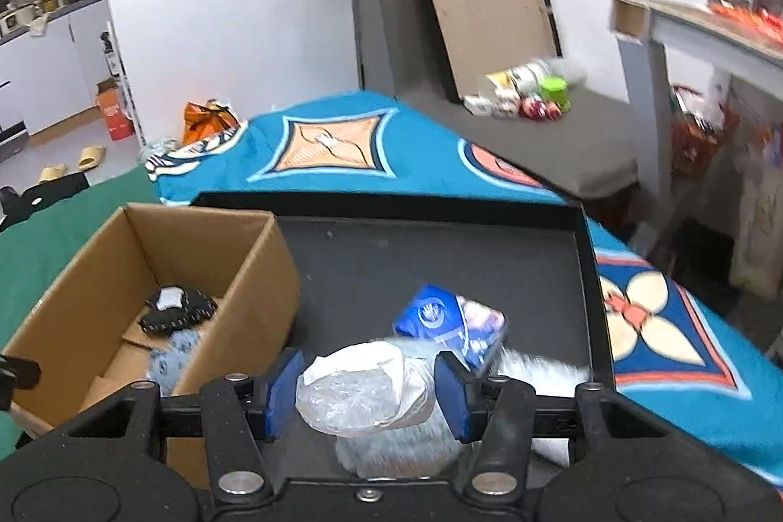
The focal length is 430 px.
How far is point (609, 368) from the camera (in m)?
0.232
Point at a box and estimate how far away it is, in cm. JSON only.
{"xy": [84, 336], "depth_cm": 26.2}
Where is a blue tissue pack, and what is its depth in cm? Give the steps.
Location: (438, 315)
Endpoints: (409, 304), (500, 348)
Size in pixels = √((500 - 409)² + (348 - 304)²) = 101 px
Actual size ≈ 6.9 cm
Distance = focal length · actual size / size in pixels = 430 · 6.9 / 101 = 29.4 cm
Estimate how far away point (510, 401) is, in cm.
8.2
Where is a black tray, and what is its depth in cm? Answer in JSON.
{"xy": [364, 252], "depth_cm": 37.3}
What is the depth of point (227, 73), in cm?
134.5
